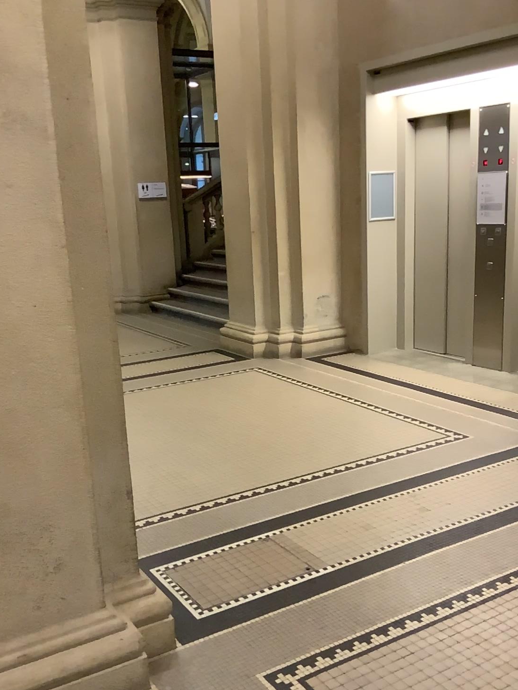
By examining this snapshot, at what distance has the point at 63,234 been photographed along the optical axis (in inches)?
89.6

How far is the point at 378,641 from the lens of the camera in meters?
2.67

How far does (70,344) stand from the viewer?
2275mm

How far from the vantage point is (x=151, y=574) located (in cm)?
323

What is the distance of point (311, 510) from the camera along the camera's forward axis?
12.5 feet

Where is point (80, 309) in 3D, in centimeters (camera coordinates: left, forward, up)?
(54, 231, 11)

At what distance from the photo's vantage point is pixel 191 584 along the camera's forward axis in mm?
3132

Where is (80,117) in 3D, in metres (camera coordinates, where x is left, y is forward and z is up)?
(0.55, 2.37, 0.71)

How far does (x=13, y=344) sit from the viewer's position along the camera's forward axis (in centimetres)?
219

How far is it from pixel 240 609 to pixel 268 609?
0.11 meters

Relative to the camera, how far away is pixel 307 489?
4.11 metres

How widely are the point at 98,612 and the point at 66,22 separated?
1862 millimetres

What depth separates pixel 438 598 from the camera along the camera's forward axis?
2.92m

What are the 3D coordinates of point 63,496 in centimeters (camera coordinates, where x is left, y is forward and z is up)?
(61, 234, -47)
